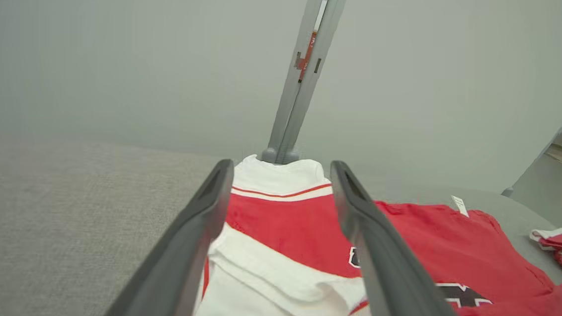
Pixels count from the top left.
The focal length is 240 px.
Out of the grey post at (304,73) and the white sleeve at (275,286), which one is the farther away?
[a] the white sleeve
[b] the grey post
b
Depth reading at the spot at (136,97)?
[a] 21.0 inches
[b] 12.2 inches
a
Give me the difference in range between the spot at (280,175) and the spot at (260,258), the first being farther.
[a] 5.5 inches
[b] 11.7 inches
a
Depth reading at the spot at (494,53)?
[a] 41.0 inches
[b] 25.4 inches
b
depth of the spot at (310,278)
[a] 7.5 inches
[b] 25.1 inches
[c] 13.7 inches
a
